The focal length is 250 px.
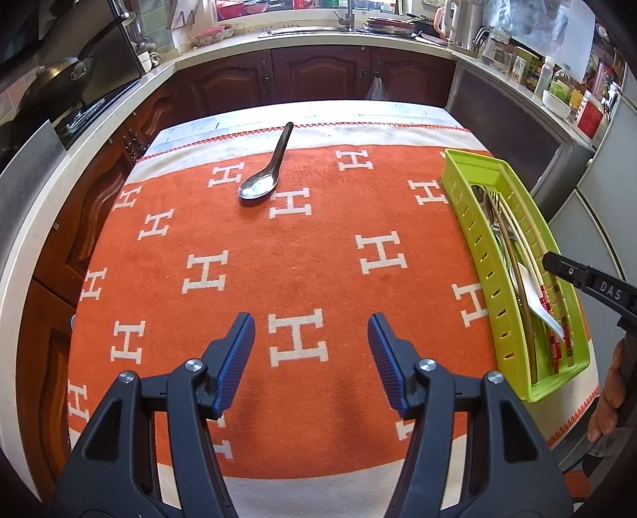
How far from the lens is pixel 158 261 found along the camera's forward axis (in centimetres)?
23.2

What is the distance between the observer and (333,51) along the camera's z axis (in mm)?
653

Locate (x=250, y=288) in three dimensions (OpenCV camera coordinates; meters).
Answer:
(-0.055, 0.033, 0.214)

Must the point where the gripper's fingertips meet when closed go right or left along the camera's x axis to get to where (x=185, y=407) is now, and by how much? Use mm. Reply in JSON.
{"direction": "left", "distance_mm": 37}

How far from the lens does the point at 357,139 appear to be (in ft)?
1.124

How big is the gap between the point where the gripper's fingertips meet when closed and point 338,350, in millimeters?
71

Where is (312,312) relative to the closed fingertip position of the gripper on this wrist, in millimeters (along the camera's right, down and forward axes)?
(1, 16, 70)

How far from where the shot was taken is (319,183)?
0.286 metres

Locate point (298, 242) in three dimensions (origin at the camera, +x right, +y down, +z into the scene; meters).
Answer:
(-0.013, -0.009, 0.240)

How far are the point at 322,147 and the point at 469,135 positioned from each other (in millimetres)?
316

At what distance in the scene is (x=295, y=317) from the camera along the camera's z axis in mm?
198

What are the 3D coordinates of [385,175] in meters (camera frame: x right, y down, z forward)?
(0.094, -0.097, 0.294)

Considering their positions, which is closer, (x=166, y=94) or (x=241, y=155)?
(x=241, y=155)

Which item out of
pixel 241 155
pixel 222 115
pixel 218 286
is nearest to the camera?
pixel 218 286

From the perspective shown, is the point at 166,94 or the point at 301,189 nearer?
the point at 301,189

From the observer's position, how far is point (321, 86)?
2.523ft

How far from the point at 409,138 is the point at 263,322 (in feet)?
1.154

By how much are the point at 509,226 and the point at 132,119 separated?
0.769 metres

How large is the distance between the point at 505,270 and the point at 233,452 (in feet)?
0.876

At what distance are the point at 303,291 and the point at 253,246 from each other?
7.0 centimetres

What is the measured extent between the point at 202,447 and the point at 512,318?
222 millimetres

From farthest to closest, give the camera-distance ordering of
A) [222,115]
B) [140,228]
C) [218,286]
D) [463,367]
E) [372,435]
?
[222,115], [140,228], [218,286], [463,367], [372,435]

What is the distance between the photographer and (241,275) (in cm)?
22.1

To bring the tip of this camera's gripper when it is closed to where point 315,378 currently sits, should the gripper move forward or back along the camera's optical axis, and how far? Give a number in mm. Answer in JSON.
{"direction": "forward", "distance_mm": 40}

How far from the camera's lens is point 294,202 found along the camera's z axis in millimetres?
270

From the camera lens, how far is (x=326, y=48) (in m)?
0.639

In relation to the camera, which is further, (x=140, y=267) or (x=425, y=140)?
(x=425, y=140)
